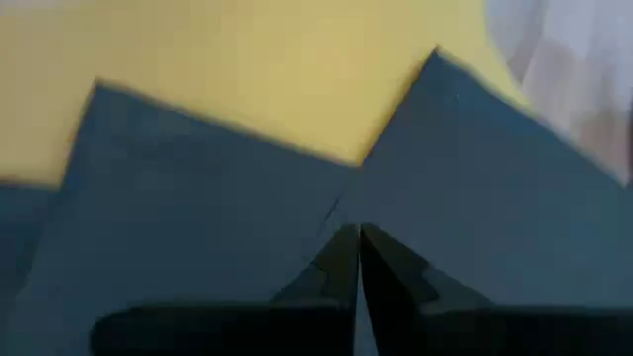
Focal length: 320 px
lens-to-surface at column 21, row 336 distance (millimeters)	128
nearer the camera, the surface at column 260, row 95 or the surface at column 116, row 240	surface at column 116, row 240
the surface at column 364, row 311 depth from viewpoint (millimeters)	180
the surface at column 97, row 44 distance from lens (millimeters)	164
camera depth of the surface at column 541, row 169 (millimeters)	250
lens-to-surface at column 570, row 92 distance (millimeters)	283
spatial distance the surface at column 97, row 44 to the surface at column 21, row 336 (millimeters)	138
